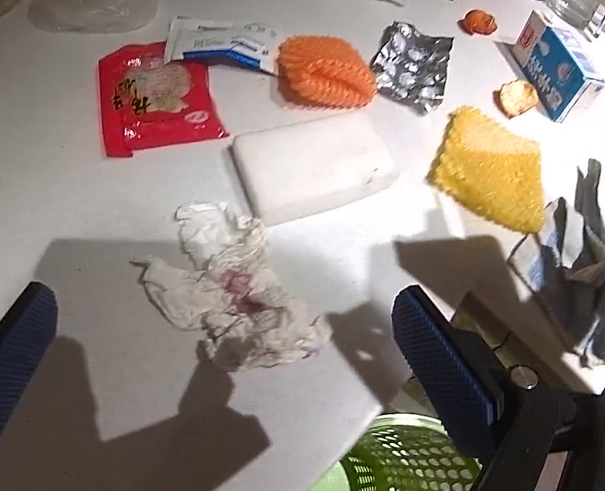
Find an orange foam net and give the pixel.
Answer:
(324, 69)

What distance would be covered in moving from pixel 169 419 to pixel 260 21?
0.34 m

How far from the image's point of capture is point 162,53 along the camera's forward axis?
295 millimetres

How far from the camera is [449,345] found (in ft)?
0.31

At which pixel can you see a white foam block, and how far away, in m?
[314,166], 0.259 m

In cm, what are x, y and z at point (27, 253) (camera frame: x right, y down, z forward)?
(-17.2, 1.1, 22.0)

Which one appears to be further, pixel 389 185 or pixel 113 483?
pixel 389 185

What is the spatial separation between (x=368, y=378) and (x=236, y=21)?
0.32 meters

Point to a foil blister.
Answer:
(415, 66)

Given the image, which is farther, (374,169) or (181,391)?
(374,169)

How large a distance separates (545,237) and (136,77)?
0.35 m

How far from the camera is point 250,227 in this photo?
0.25 meters

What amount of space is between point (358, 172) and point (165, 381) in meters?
0.17

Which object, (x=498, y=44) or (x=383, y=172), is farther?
(x=498, y=44)

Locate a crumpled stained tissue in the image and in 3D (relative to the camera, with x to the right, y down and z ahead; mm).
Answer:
(231, 299), at (-40, 32, 234)

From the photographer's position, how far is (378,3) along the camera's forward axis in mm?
392

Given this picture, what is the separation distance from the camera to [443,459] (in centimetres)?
41.1

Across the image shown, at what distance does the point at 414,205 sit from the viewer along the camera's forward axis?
11.14 inches

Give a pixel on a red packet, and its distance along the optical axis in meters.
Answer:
(154,96), 0.278 meters

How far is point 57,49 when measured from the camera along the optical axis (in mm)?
298

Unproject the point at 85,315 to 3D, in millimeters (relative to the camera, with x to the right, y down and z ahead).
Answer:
(-123, 44, 214)

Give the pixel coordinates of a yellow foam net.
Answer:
(491, 173)

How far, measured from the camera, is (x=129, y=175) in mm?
257
